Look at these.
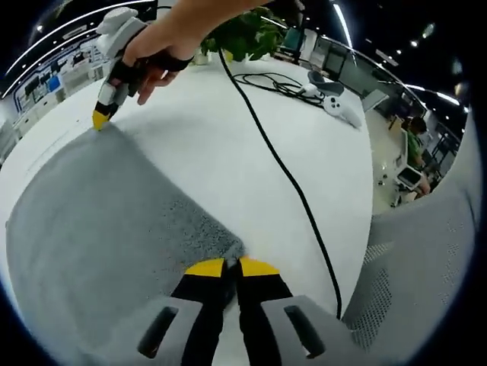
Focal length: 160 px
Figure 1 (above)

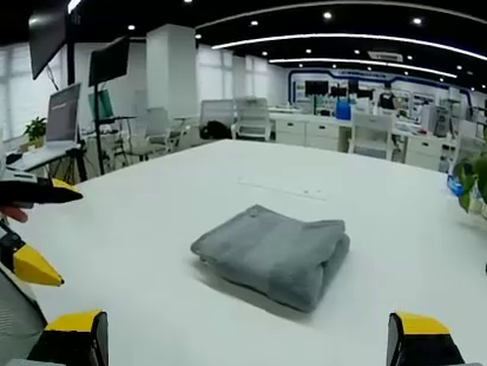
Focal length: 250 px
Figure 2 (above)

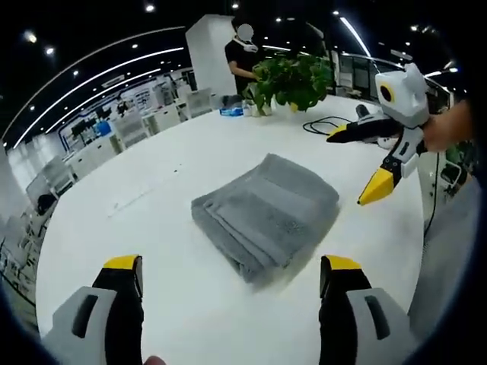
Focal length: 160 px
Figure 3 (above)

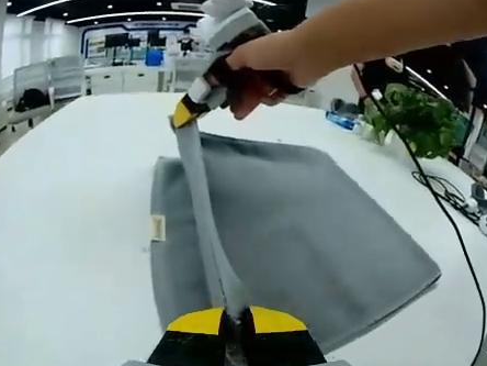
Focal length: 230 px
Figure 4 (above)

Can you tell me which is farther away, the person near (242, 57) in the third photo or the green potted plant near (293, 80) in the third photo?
the person

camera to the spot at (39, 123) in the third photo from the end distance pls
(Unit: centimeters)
231.3 cm

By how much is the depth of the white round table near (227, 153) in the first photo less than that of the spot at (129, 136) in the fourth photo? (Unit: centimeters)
25.3 cm

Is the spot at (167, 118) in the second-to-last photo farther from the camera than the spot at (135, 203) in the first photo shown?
yes

